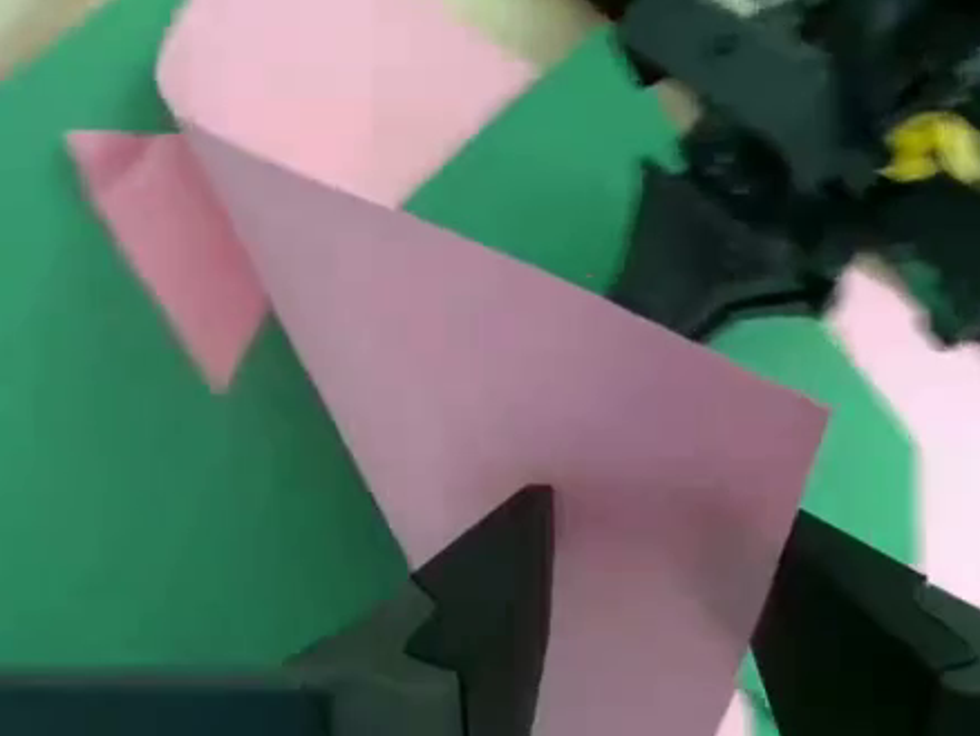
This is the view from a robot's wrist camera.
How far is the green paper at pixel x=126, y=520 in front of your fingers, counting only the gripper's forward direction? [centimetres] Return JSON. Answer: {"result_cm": 2.6}
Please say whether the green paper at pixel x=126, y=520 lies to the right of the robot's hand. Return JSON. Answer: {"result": false}
